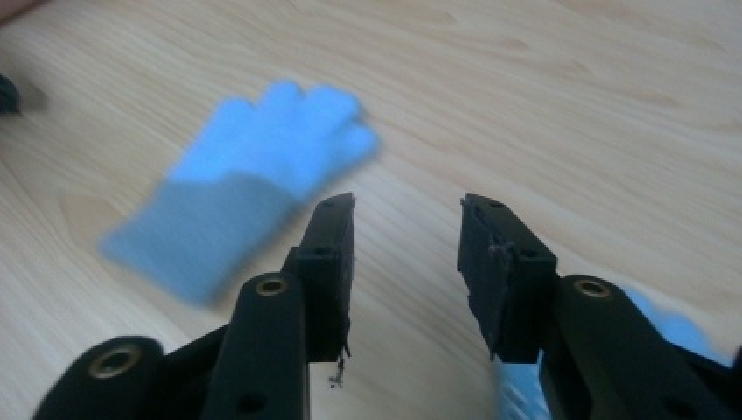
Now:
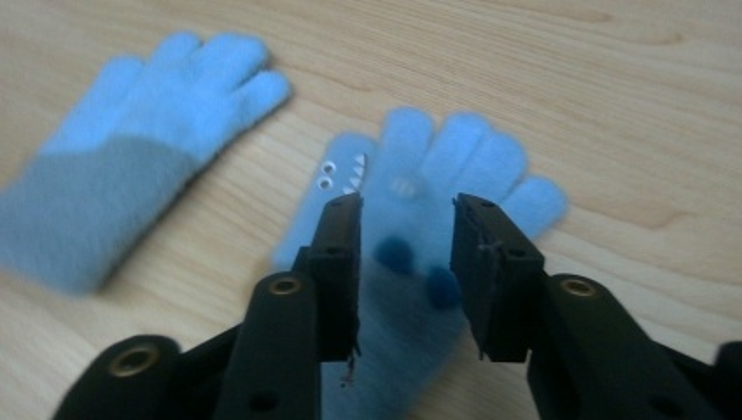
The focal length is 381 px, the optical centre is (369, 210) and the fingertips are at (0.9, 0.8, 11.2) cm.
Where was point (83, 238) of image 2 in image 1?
[205, 259]
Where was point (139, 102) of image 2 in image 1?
[247, 141]
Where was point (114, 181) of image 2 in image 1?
[229, 211]
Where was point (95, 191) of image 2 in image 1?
[214, 219]
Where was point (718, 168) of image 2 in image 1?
out of view
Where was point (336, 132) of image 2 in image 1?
[415, 184]
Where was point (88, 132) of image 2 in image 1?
[206, 165]
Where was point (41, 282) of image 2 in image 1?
[172, 293]
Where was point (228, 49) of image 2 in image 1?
[325, 100]
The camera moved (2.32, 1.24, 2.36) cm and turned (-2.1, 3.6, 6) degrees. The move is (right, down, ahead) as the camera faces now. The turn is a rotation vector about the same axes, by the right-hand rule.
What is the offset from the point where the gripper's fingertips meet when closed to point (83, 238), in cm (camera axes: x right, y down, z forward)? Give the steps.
Same point in image 1: (205, 259)
Lens distortion: small
With the camera's turn undone = (205, 259) rotated by (2.1, -3.6, -6) degrees = (182, 265)
Parallax in x = 182 - 83 = 99 px
Pixels from centre = 182 - 369 = -187 px
Depth = (focal length × move right - pixels from centre × move ahead) / parallax = (381 × 2.32 - (-187) × 2.36) / 99 = (883.92 - (-441.32)) / 99 = 1325.24 / 99 = 13.4 cm
Right of the camera = (x - centre x) × depth / focal length = (83 - 369) × 13.4 / 381 = -10.1 cm
Down from the camera = (y - centre y) × depth / focal length = (238 - 210) × 13.4 / 381 = 1.0 cm
Offset = (right, down, depth) - fingertips = (-10.1, 1.0, 13.4) - (0.9, 0.8, 11.2) = (-11.0, 0.2, 2.2) cm
If I closed now, would that point be between the fingertips? no
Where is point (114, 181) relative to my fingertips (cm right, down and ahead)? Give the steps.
Same point in image 1: (229, 211)
Lens distortion: small
With the camera's turn undone = (229, 211) rotated by (2.1, -3.6, -6) degrees = (201, 213)
Parallax in x = 201 - 114 = 87 px
Pixels from centre = 201 - 369 = -168 px
Depth = (focal length × move right - pixels from centre × move ahead) / parallax = (381 × 2.32 - (-168) × 2.36) / 87 = (883.92 - (-396.48)) / 87 = 1280.4 / 87 = 14.7 cm
Right of the camera = (x - centre x) × depth / focal length = (114 - 369) × 14.7 / 381 = -9.8 cm
Down from the camera = (y - centre y) × depth / focal length = (181 - 210) × 14.7 / 381 = -1.1 cm
Offset = (right, down, depth) - fingertips = (-9.8, -1.1, 14.7) - (0.9, 0.8, 11.2) = (-10.7, -1.9, 3.5) cm
If I closed now, would that point be between the fingertips? no
